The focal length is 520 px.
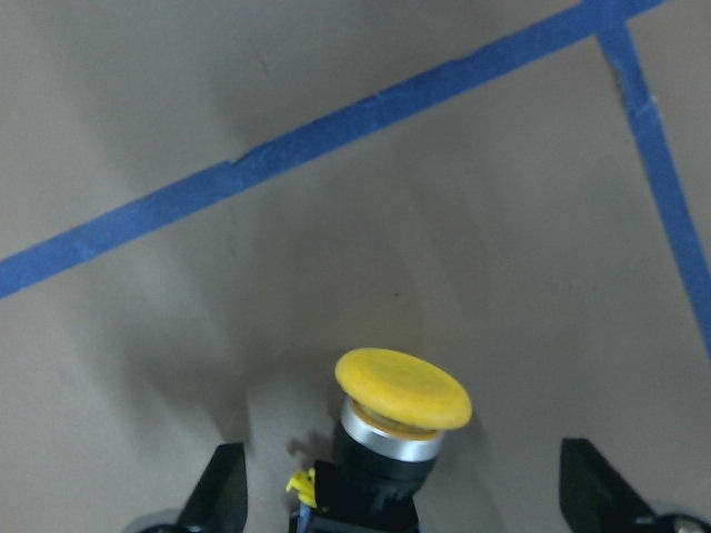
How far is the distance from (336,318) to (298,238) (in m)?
0.028

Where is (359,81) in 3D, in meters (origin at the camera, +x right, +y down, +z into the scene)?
(0.000, -0.055, 0.152)

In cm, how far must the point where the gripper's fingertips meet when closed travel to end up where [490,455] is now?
3.4

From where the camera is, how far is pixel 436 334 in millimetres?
165

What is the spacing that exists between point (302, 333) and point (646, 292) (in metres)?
0.113

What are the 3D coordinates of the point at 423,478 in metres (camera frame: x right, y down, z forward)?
(0.018, 0.059, 0.145)

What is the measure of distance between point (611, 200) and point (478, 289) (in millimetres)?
51

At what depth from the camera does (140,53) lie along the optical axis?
0.478 feet

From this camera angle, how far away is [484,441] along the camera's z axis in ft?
0.561

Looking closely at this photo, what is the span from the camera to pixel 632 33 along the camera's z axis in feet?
0.519

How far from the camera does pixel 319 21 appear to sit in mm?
149

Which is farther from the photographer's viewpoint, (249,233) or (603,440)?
(603,440)

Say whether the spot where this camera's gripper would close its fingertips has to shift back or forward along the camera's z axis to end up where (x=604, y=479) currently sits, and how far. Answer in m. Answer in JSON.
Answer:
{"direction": "back", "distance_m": 0.040}

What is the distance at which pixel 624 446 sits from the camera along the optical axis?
17.6 cm

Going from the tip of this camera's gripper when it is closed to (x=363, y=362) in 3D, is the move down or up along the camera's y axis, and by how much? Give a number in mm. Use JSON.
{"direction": "up", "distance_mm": 30}

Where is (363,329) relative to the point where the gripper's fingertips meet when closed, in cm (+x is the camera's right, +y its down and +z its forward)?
(-1.1, -3.8, 0.2)

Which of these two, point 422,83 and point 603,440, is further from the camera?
point 603,440

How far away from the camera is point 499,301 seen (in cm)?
16.5

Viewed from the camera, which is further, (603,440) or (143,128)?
(603,440)

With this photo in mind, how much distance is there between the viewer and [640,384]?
0.174 m

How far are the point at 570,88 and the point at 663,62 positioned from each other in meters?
0.031

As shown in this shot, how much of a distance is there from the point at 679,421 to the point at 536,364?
5.7 cm

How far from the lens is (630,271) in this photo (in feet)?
0.551

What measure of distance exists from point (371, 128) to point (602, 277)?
0.089 meters

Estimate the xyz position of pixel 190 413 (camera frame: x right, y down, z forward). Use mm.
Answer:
(-52, 45, 161)
